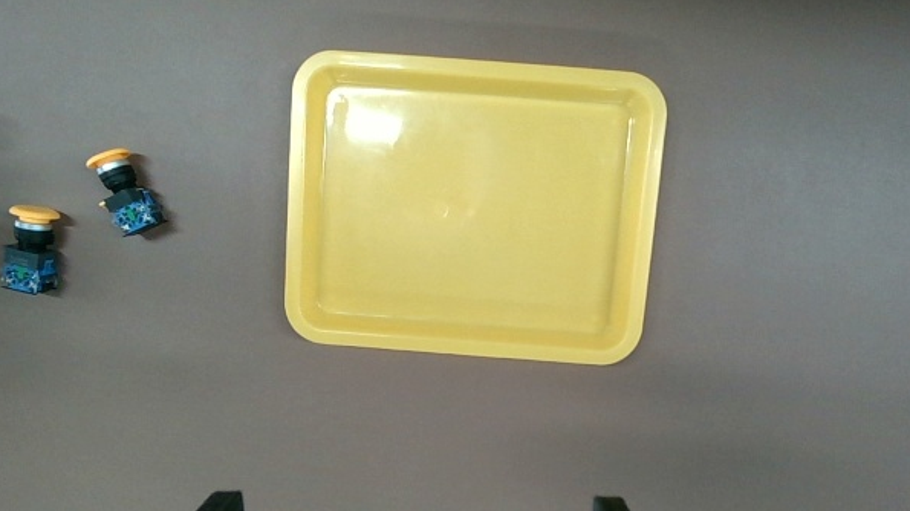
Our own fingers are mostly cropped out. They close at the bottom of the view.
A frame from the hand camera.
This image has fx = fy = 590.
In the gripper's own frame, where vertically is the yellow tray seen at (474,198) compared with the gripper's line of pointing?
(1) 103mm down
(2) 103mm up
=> (2)
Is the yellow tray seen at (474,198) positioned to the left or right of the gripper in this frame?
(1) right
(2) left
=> (1)
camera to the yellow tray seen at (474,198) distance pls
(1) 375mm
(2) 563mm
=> (2)
